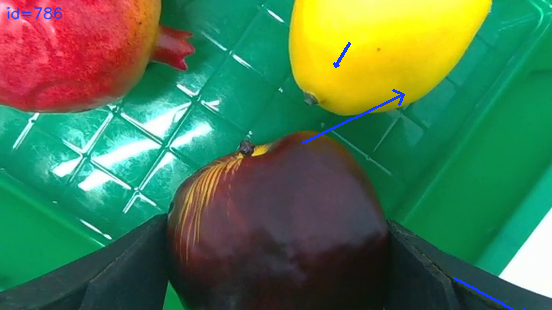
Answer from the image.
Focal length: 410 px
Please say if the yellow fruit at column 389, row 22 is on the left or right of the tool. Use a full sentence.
The yellow fruit at column 389, row 22 lies to the gripper's right.
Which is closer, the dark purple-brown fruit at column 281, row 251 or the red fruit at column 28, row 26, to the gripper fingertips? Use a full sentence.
The jaws are nearer to one of the dark purple-brown fruit at column 281, row 251 and the red fruit at column 28, row 26, namely the dark purple-brown fruit.
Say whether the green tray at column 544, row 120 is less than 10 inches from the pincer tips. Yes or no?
Yes.
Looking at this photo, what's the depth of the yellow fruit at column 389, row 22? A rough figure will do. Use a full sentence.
Relative to the camera, the yellow fruit at column 389, row 22 sits at a depth of 5 inches.
